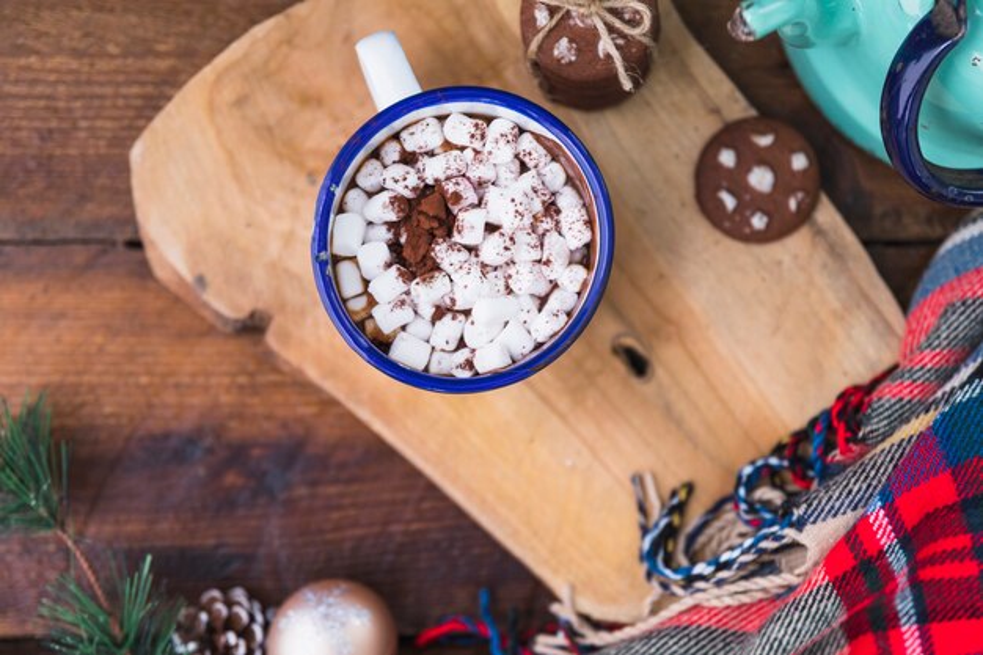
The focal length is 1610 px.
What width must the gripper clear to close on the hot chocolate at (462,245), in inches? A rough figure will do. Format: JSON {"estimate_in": 3}
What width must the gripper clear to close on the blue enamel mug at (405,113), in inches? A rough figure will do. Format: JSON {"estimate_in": 3}
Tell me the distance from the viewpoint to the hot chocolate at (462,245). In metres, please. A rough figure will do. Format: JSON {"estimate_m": 0.49}
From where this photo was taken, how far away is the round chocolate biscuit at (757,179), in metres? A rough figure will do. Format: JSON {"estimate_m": 0.53}
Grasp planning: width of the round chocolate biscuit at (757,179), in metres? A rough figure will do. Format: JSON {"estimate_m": 0.04}
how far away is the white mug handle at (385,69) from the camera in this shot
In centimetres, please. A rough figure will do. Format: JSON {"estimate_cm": 48}
